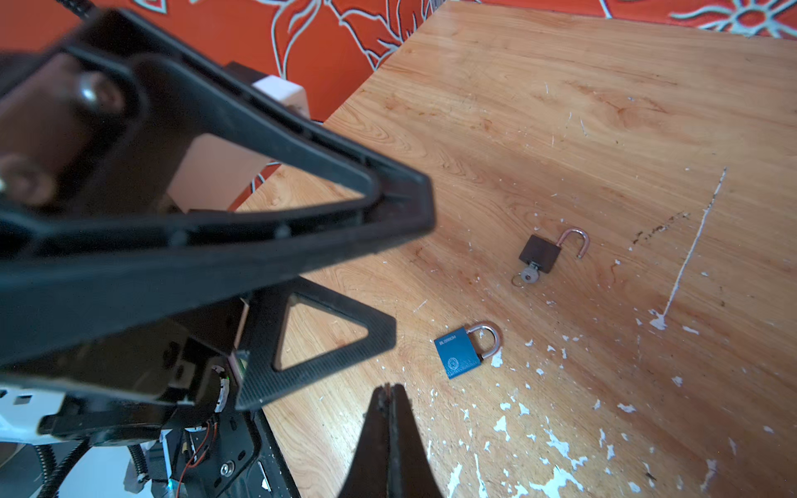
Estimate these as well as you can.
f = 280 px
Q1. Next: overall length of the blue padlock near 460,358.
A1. Probably 6.3 centimeters.

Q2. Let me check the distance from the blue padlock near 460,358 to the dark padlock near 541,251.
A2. About 13.6 centimeters, straight-line.

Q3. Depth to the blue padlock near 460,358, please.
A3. It's about 27.4 centimeters away.

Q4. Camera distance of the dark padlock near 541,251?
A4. Its depth is about 29.7 centimeters.

